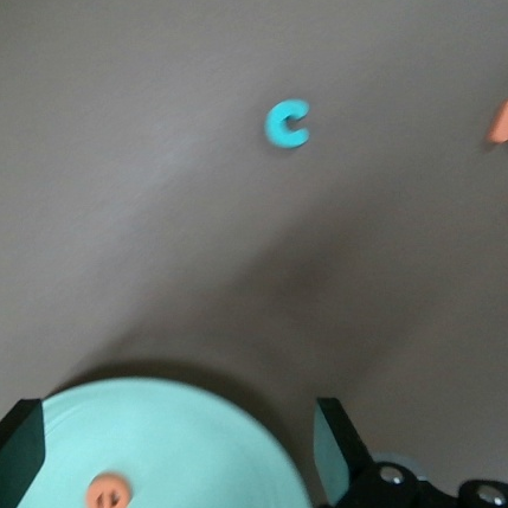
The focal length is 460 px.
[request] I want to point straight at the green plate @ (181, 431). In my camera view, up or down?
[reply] down
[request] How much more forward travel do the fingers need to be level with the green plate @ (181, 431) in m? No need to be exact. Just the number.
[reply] 0.09
